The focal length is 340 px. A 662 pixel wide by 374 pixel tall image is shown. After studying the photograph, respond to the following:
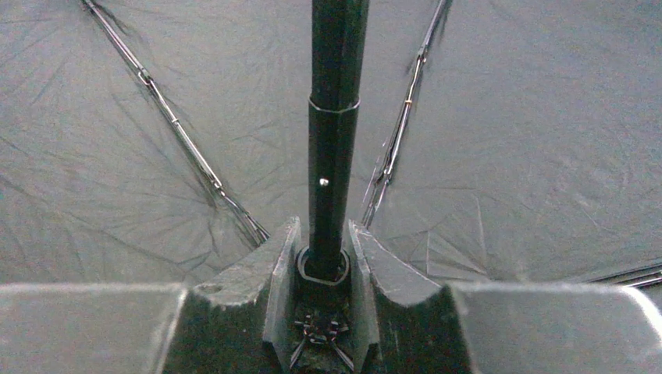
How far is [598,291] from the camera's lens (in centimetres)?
3.4

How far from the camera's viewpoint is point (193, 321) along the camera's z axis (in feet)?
0.10

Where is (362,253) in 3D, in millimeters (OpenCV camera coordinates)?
(10, 20, 102)

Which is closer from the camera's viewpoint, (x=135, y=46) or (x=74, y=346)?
(x=74, y=346)

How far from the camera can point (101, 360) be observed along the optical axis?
29 mm

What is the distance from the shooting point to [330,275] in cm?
11.5

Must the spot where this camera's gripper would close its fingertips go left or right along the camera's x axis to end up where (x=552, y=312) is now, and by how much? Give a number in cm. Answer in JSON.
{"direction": "right", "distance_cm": 2.4}

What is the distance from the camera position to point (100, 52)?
36.0 centimetres

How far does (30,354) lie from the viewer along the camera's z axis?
0.03 m

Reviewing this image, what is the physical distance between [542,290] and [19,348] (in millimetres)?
49

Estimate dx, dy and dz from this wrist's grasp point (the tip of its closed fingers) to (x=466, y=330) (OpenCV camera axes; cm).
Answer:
(1.6, -0.5, -11.8)

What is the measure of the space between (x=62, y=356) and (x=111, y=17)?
0.45 meters

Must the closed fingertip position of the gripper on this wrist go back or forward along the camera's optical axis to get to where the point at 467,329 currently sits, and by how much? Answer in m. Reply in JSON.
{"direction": "back", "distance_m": 0.118}

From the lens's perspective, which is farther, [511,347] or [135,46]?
[135,46]

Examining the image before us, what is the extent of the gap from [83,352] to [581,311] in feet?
0.15

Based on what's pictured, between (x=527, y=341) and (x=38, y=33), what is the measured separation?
47.4cm

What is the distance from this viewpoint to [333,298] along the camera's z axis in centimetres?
11.5

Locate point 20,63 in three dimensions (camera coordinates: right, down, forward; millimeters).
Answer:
(-311, -125, 339)

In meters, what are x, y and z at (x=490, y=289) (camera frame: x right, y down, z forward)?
(0.016, 0.010, 0.033)

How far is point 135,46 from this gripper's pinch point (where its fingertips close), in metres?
0.34

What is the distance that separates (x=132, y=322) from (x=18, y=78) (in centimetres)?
44.3

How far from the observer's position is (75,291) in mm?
34

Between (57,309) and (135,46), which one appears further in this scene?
(135,46)

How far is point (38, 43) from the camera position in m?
0.34
